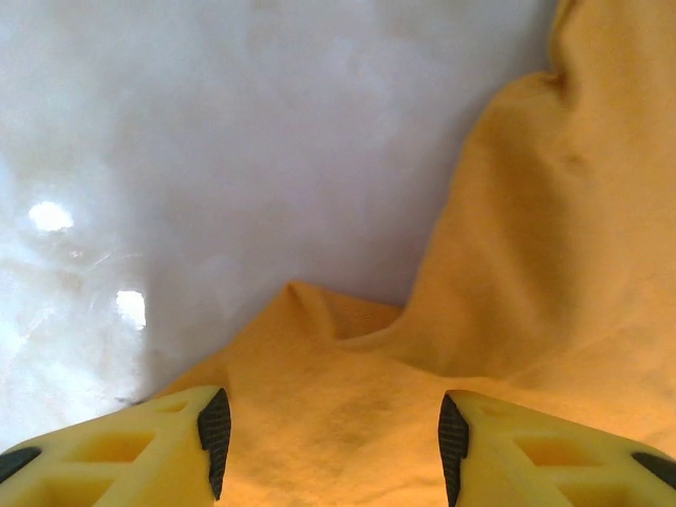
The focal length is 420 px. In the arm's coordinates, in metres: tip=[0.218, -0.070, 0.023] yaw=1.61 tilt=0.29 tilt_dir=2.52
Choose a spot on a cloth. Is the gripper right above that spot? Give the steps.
Cloth: at (541, 306)
Spot straight below the gripper: (327, 384)
Error right in the image ≈ 0.055 m
Error up in the image ≈ 0.019 m
Image right, in the arm's axes = (cos(yaw), sin(yaw)) = (cos(1.61), sin(1.61)) = (-0.039, 0.999)
Image up, in the arm's axes = (-sin(yaw), cos(yaw)) = (-0.999, -0.039)
Move = error right · image right + error up · image up = 0.055 · (-0.039, 0.999) + 0.019 · (-0.999, -0.039) = (-0.021, 0.054) m
Target = tip + move = (0.218, -0.070) + (-0.021, 0.054) = (0.197, -0.016) m
Distance to move = √((-0.021)² + 0.054²) = 0.058 m
Lined up (within 0.02 m)? 0.058 ≥ 0.02, so no
